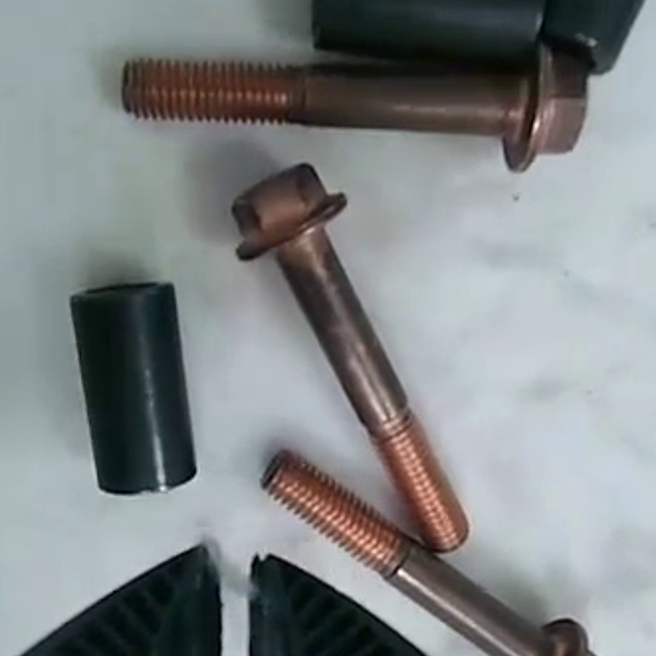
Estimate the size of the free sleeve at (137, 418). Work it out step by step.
Actual size ≈ 3.5 cm
Opposite edges: (120, 283), (147, 492)
Apparent size = √((147 − 120)² + (492 − 283)²) = 211 px
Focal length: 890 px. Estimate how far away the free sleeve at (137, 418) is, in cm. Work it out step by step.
Depth = focal length × actual size / apparent size = 890 × 3.5 / 211 = 14.8 cm
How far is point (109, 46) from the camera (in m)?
0.150
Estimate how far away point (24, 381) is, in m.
0.162
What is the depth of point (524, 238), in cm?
16.0
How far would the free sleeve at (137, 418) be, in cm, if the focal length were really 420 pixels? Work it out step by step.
Depth = focal length × actual size / apparent size = 420 × 3.5 / 211 = 7.0 cm
